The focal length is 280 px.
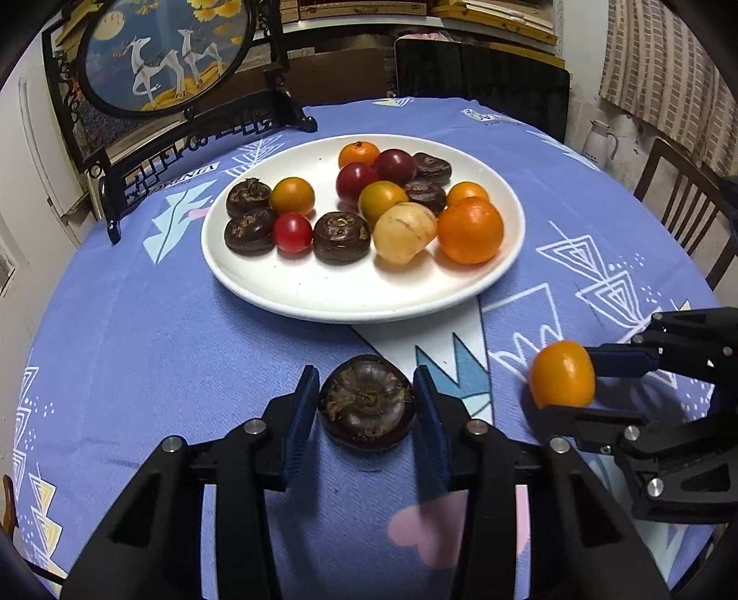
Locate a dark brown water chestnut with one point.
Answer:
(367,406)

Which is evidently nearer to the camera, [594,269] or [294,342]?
[294,342]

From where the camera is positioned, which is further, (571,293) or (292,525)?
(571,293)

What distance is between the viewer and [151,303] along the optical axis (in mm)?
193

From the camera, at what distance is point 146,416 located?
0.430 ft

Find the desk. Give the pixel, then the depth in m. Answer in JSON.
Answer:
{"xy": [139, 346], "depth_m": 0.165}

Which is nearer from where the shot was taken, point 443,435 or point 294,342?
point 443,435

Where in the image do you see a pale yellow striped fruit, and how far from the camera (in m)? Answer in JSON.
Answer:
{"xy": [404, 233], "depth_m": 0.157}

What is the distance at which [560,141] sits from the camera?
1099 millimetres

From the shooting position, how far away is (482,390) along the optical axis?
0.448ft

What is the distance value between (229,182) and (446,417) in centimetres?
36.5

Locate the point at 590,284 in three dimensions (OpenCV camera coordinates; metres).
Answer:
(0.182, -0.016, 0.175)

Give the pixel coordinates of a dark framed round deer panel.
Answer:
(162,51)

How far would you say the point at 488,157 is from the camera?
0.311m

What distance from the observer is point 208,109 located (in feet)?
1.090

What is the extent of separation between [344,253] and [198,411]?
0.443ft

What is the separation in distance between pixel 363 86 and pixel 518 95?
1117mm

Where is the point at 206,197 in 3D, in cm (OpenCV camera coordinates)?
(-19.8, -13.2, 29.7)

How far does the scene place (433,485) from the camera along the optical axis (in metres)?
0.109

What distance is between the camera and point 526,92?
1.161 metres

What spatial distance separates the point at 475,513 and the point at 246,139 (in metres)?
0.566
